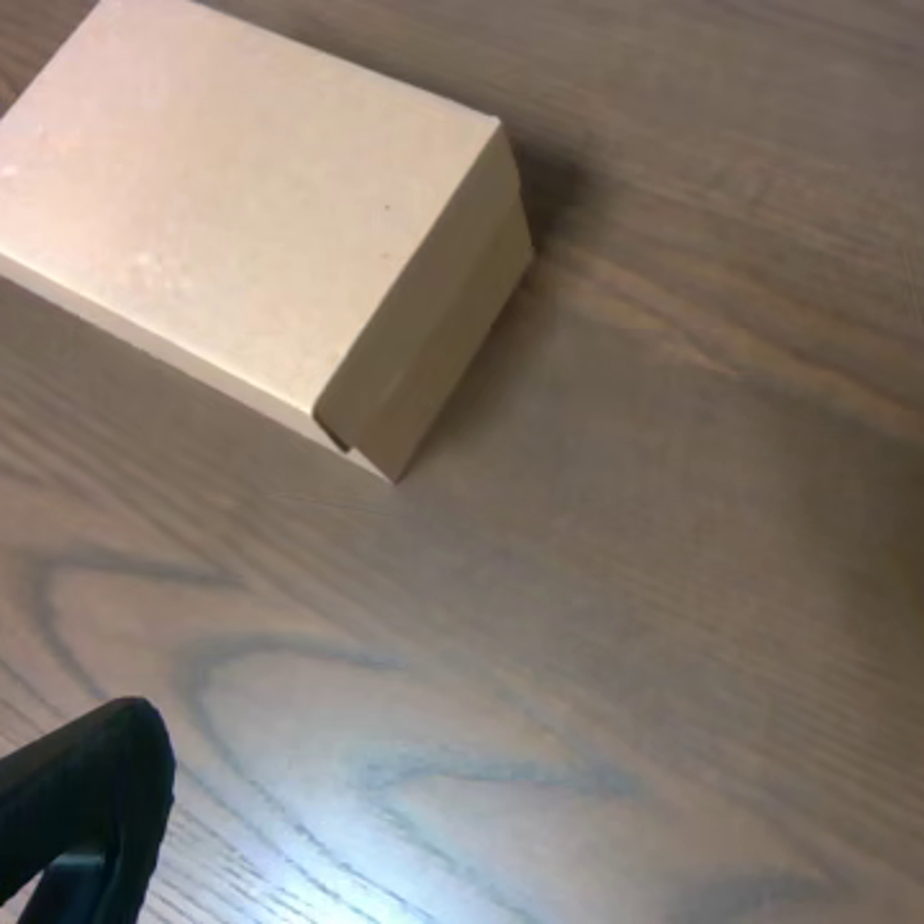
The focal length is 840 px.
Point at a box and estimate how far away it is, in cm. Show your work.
Pixel: (239, 196)
Opposite edges: (33, 82), (488, 325)
Apparent size = √((488 - 33)² + (325 - 82)²) = 516 px
Real size ≈ 21.2 cm
Distance = focal length × real size / apparent size = 840 × 21.2 / 516 = 34.5 cm
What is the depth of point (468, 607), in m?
0.362
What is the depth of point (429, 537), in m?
0.373
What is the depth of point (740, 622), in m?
0.347
